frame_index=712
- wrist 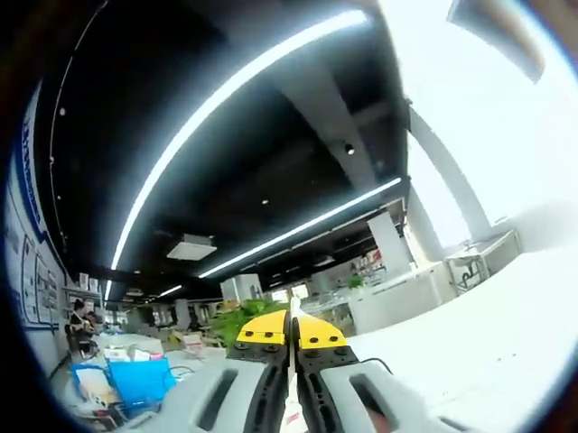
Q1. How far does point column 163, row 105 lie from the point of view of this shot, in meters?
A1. Relative to the camera, point column 163, row 105 sits at a depth of 1.3 meters.

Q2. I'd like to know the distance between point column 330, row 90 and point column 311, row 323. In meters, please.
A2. In the real scene, point column 330, row 90 and point column 311, row 323 are separated by 2.2 meters, point to point.

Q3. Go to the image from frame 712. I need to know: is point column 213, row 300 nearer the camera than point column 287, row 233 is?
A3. No

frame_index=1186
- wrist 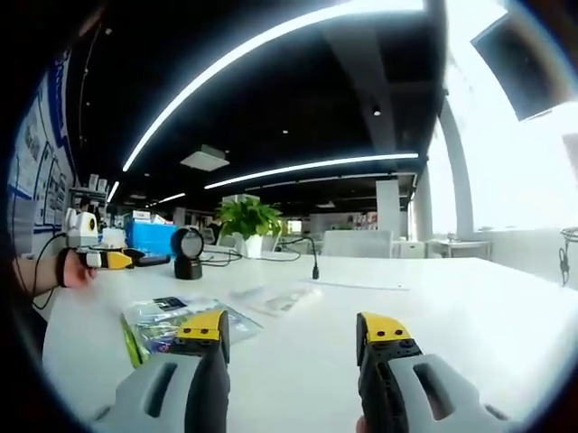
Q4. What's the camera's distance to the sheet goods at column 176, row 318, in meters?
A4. Seen from the camera, the sheet goods at column 176, row 318 lie at a depth of 0.2 meters.

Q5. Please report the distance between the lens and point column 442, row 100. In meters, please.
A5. The depth of point column 442, row 100 is 1.7 meters.

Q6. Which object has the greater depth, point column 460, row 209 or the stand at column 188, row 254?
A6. Of point column 460, row 209 and the stand at column 188, row 254, the one sitting further away is point column 460, row 209.

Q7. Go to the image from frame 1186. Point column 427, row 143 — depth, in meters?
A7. The distance from the camera to point column 427, row 143 comes out to 3.0 meters.

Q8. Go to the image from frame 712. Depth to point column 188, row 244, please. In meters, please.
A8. The scene depth at point column 188, row 244 is 3.3 meters.

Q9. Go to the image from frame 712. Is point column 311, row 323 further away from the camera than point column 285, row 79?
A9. No

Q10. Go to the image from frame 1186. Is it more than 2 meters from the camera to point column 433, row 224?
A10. Yes

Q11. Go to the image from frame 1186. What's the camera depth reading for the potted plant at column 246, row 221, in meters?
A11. The z-distance from the camera to the potted plant at column 246, row 221 is 0.9 meters.

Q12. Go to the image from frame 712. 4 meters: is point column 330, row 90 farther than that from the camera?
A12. No

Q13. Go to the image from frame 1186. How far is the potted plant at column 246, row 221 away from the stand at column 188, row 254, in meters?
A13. The distance separating the potted plant at column 246, row 221 and the stand at column 188, row 254 is roughly 0.5 meters.

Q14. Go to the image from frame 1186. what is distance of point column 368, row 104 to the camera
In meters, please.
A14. The photo places point column 368, row 104 at a depth of 2.3 meters.

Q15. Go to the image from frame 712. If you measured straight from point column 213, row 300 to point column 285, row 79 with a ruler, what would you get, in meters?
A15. Point column 213, row 300 and point column 285, row 79 sit about 6.2 meters from each other.

